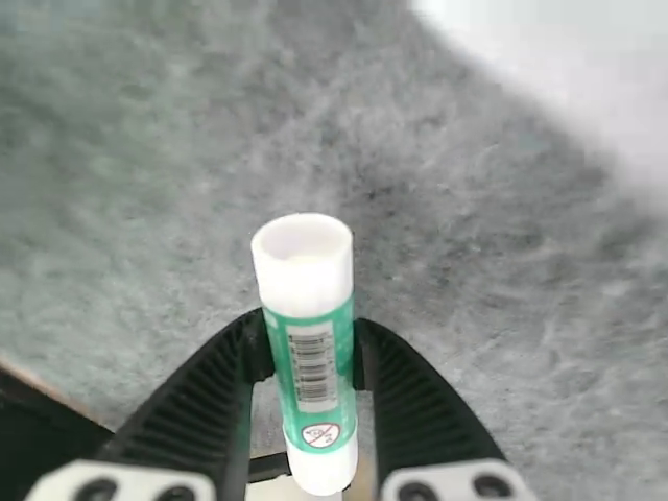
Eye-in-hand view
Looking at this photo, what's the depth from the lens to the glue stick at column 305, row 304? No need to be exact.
4 in
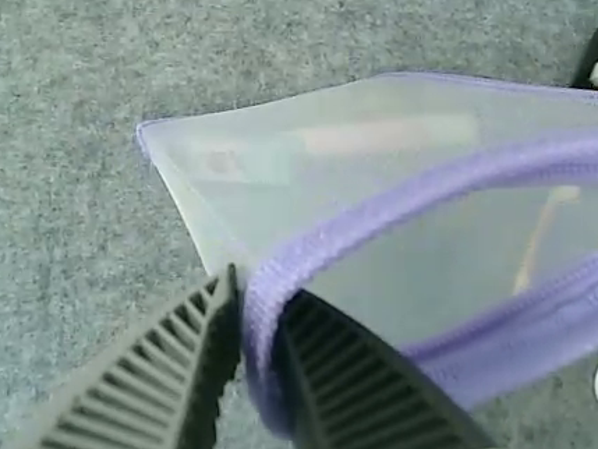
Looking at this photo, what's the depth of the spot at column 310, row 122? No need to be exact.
12 in
